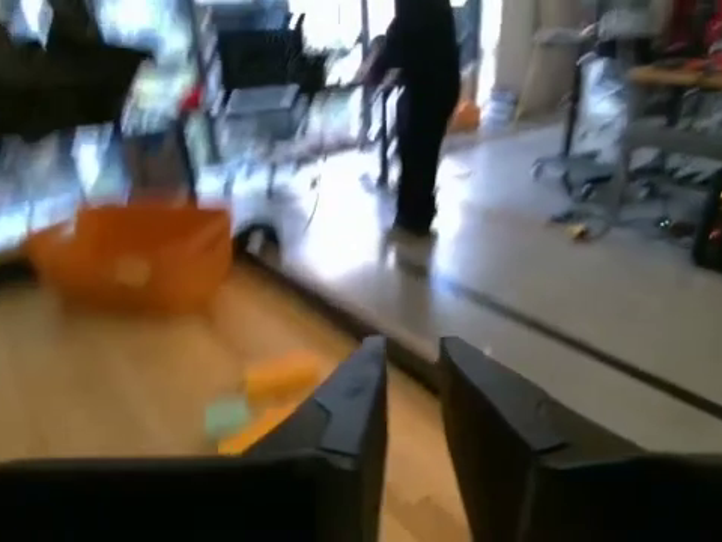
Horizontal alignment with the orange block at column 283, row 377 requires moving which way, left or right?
left
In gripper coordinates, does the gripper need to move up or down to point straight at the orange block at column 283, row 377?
down
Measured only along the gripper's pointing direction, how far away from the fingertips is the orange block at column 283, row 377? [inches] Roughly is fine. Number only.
10
